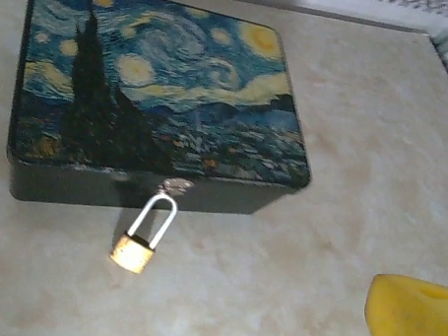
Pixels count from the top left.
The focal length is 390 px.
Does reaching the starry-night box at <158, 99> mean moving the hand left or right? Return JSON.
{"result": "left"}

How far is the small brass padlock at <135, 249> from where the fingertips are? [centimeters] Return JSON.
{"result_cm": 22.7}

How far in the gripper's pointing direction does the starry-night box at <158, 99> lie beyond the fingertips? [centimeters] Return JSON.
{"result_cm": 22.5}

